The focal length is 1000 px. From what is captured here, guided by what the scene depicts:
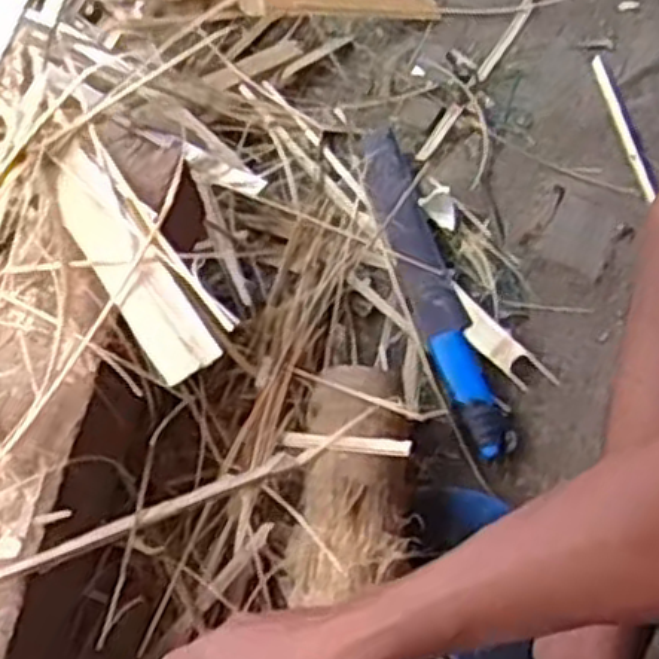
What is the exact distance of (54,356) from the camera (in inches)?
28.60

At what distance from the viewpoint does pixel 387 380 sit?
810 millimetres

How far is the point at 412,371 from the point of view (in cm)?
93.3

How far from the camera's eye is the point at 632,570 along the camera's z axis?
45.9cm

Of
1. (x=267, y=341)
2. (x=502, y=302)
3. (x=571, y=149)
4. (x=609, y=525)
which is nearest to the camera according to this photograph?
(x=609, y=525)

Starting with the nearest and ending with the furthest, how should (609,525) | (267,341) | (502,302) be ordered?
1. (609,525)
2. (267,341)
3. (502,302)

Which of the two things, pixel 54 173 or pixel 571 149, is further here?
pixel 571 149

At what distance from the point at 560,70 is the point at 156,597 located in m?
0.751

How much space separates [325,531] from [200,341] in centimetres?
17.9

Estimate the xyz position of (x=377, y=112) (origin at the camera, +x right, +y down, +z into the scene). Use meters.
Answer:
(0.053, -0.242, 1.111)

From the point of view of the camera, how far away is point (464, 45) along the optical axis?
1.188 meters

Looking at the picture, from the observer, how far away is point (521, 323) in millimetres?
967

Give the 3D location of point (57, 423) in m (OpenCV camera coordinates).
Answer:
(-0.184, 0.064, 0.712)

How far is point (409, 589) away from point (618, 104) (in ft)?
2.574

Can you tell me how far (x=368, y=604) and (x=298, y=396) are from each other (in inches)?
13.58

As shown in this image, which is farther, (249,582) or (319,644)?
(249,582)

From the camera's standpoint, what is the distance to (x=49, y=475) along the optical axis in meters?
0.696

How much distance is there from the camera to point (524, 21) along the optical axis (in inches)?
47.30

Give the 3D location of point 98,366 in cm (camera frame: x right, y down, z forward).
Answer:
(-16.0, 2.6, 72.6)

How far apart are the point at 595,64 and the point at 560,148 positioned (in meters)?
0.126

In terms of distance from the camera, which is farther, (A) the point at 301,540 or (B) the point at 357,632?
(A) the point at 301,540

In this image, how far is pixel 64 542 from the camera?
2.273 feet

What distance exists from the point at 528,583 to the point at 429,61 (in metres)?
0.799
